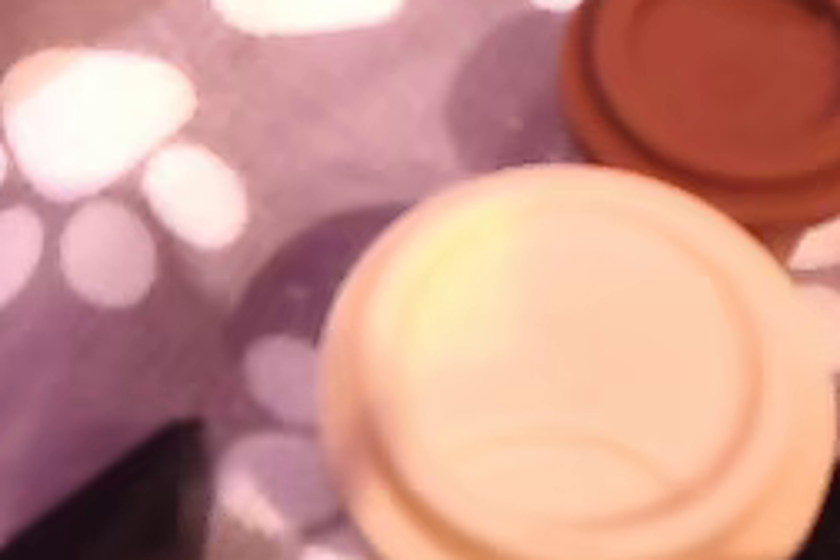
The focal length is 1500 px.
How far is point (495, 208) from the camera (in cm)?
11.2
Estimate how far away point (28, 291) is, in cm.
15.0
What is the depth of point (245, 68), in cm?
16.4
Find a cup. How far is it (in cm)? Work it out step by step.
Location: (578, 385)
Opposite edges: (370, 546), (781, 273)
Span in pixels = sqrt((781 - 370)^2 + (546 - 273)^2) = 493 px
True span: about 3.5 cm
Distance from the camera = focal length * true span / span in pixels = 1500 * 3.5 / 493 = 10.6 cm
